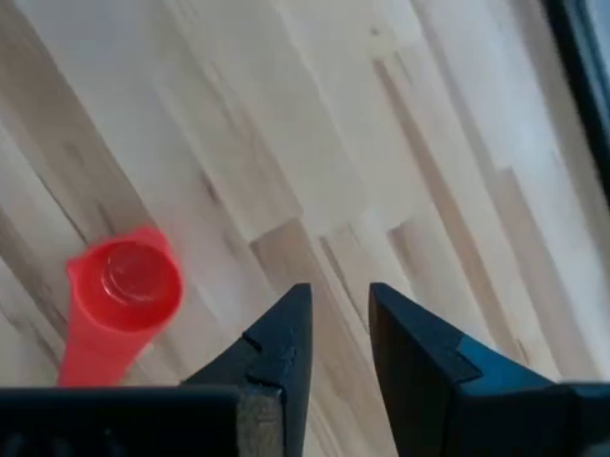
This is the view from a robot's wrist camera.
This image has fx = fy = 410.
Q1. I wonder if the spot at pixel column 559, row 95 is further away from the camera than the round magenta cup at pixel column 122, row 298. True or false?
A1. true

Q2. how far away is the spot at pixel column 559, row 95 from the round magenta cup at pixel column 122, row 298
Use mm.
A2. 352 millimeters

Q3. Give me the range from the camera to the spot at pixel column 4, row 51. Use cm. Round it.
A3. 23 centimeters

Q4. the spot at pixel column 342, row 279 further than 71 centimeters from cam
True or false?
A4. false

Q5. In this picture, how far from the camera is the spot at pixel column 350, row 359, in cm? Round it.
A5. 31 centimeters

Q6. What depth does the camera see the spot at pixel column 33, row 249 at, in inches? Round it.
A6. 10 inches

